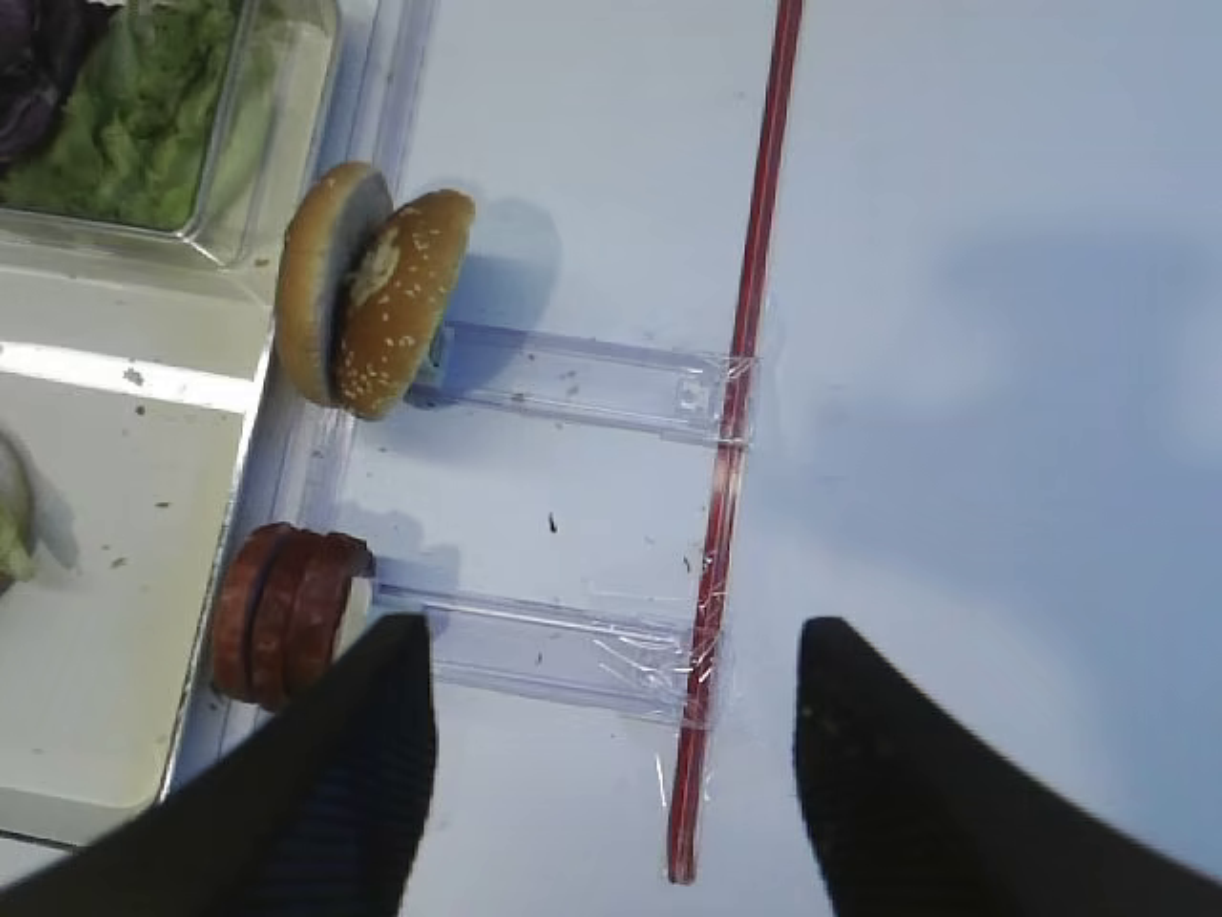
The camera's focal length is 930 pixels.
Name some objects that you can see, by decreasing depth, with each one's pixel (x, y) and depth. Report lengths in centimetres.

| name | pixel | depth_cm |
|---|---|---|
| white tray | [130, 388] | 39.8 |
| purple lettuce | [44, 44] | 39.1 |
| clear plastic container | [199, 195] | 37.8 |
| clear plastic container | [632, 656] | 37.6 |
| green lettuce | [16, 562] | 36.1 |
| brown burger patty | [323, 591] | 32.7 |
| brown burger patty | [273, 614] | 32.2 |
| brown burger patty | [245, 579] | 32.1 |
| sesame burger bun | [398, 298] | 31.4 |
| sesame burger bun | [331, 230] | 30.9 |

